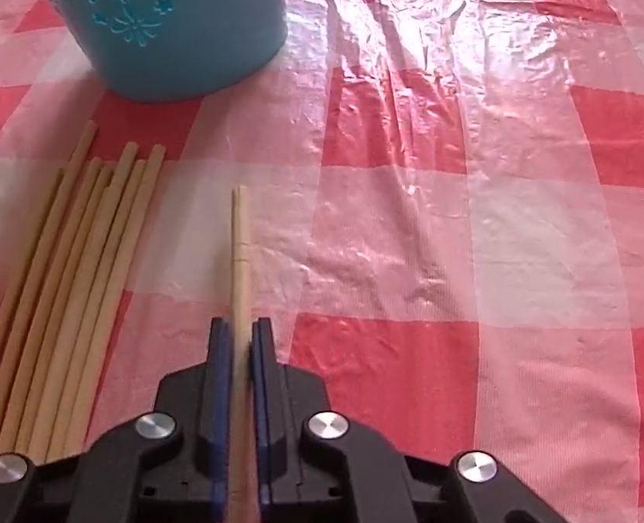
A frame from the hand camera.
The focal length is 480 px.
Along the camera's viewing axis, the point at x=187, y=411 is 8.8 cm out.
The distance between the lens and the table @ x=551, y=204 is 15.5 cm.
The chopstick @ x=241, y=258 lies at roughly 14.4 cm from the camera.
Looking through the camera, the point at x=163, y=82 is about 18.2 cm away.
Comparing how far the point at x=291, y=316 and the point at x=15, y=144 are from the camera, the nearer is the point at x=291, y=316.
